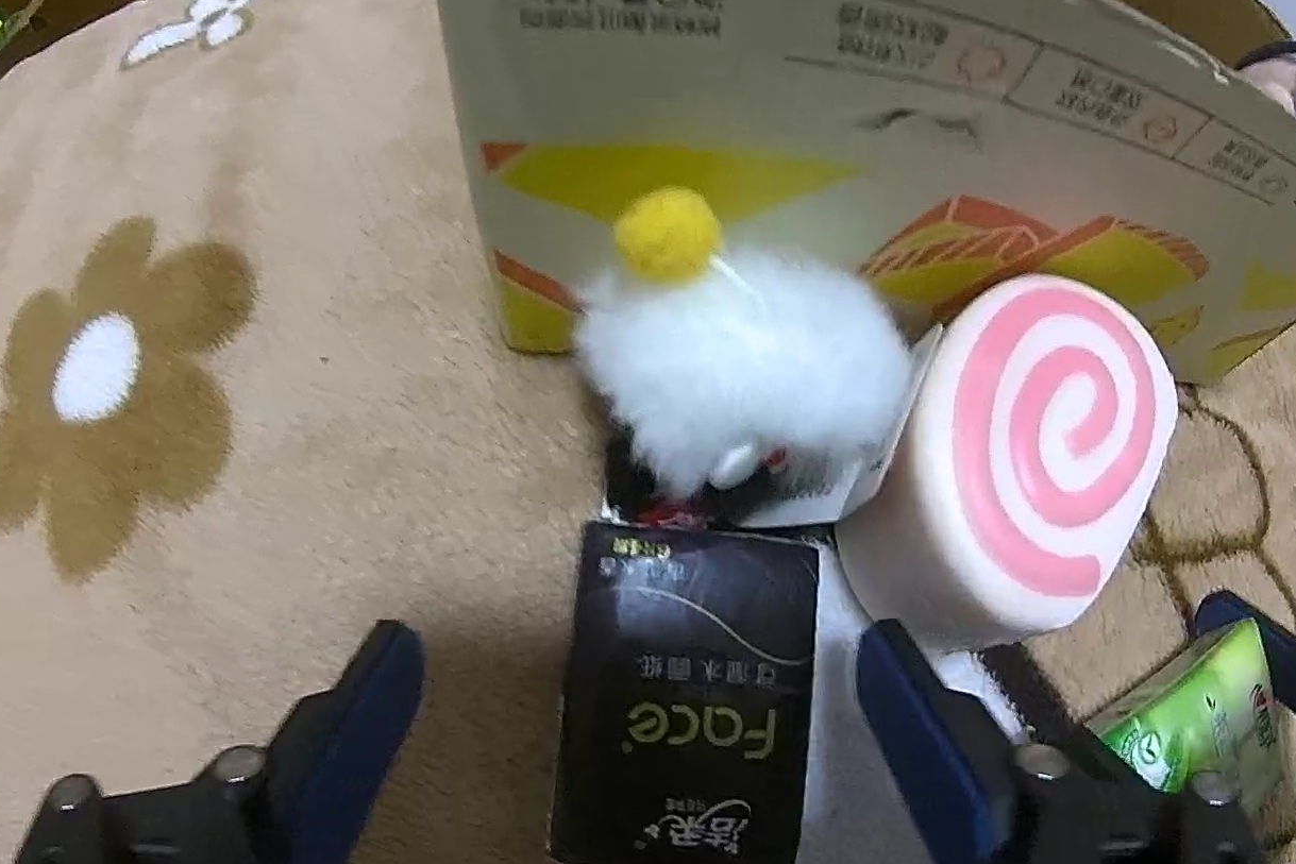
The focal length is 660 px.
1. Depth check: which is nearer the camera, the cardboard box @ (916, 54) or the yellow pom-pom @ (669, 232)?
The cardboard box
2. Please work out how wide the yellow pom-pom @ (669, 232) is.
~0.6 in
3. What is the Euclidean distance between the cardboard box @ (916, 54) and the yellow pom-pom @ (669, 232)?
~1.8 in
